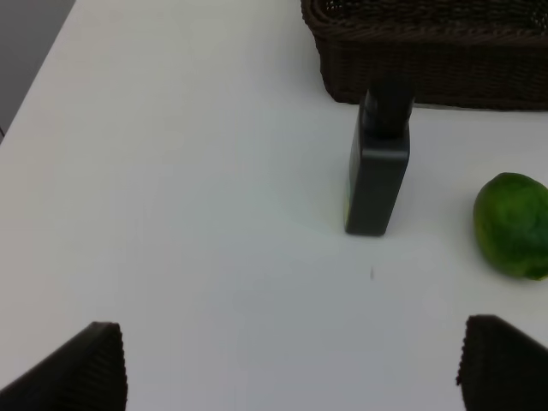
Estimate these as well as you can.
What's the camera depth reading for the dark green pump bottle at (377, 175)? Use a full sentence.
The distance between the lens and the dark green pump bottle at (377, 175) is 36.1 cm.
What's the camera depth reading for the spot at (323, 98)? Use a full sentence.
The distance between the lens and the spot at (323, 98) is 52.7 cm.
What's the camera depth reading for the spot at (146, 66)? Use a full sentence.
The distance between the lens and the spot at (146, 66) is 54.7 cm.
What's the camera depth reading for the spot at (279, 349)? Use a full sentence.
The distance between the lens and the spot at (279, 349) is 37.6 cm.
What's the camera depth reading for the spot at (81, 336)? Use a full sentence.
The distance between the lens and the spot at (81, 336) is 11.0 cm.
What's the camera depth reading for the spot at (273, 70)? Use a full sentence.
The distance between the lens and the spot at (273, 70) is 55.0 cm.
